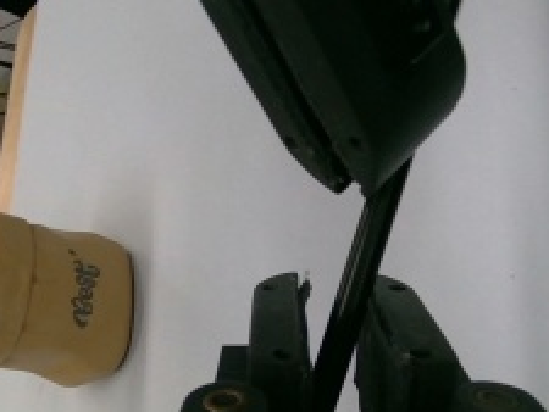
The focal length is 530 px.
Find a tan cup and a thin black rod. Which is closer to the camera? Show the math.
Tan cup: at (42, 308), depth ≈ 24.8 cm
Thin black rod: at (362, 257), depth ≈ 8.1 cm
Compare the depths: 8.1 < 24.8
Closer: thin black rod
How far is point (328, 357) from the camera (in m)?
0.084
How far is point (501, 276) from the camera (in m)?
0.162
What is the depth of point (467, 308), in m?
0.167
